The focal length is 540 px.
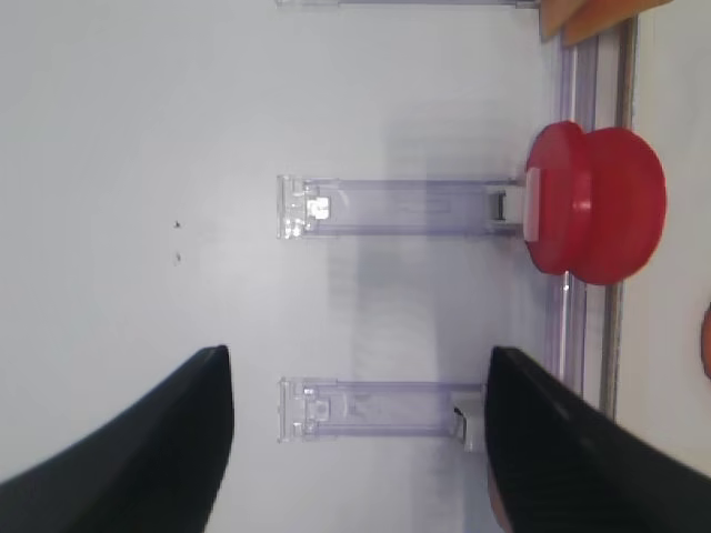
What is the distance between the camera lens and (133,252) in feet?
1.099

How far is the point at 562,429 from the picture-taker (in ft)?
0.272

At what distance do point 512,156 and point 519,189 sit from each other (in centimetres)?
4.7

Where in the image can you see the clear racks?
(389, 208)

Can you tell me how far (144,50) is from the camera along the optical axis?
0.325 metres

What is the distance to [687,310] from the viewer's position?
339 mm

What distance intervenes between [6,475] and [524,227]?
352 millimetres

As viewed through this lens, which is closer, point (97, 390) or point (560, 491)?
point (560, 491)

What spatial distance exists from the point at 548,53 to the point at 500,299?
15.0 centimetres

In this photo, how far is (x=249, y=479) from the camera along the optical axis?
0.344m

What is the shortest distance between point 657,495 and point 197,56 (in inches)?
12.74

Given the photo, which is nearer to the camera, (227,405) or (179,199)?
(227,405)

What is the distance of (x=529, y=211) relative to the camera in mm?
286

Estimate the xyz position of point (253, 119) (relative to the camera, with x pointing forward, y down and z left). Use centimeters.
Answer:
(32.9, -7.4, 6.2)

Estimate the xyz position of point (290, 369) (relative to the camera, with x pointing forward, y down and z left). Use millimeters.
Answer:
(340, 80, 41)

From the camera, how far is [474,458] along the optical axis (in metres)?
0.344

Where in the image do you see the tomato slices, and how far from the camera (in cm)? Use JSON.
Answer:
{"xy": [594, 203], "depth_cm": 26.0}

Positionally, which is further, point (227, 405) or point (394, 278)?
point (394, 278)

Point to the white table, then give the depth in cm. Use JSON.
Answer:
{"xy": [133, 133], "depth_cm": 32.9}

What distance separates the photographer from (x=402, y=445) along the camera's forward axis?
343 mm
